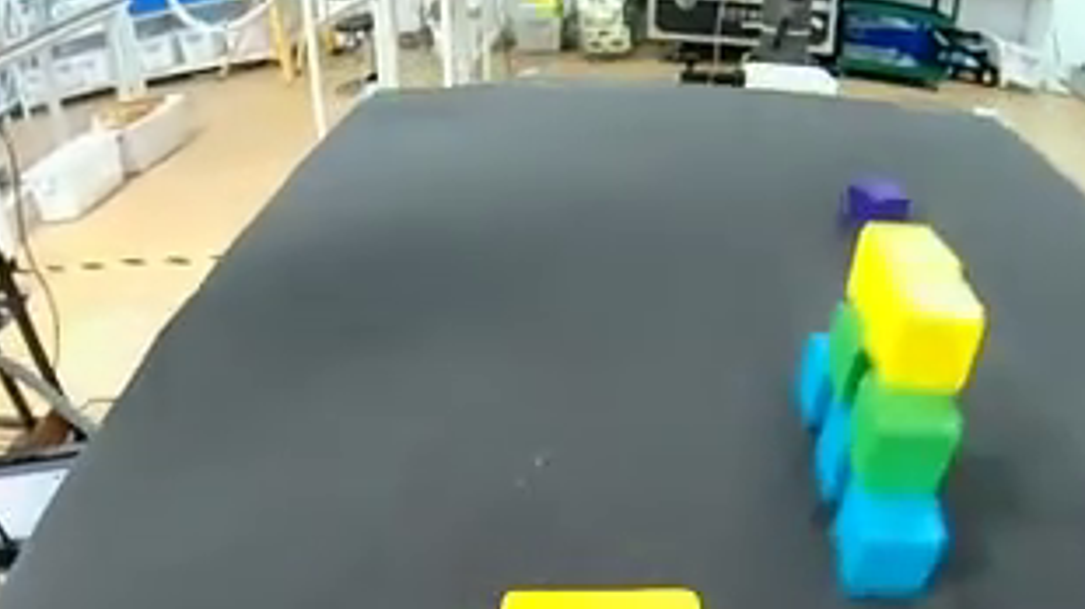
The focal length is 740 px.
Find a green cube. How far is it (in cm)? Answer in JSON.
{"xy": [904, 432], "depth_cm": 22.5}
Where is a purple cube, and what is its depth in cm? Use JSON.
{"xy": [873, 197], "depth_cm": 43.7}
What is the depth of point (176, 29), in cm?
345.5
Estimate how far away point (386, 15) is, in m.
2.505
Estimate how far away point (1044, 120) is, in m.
3.386
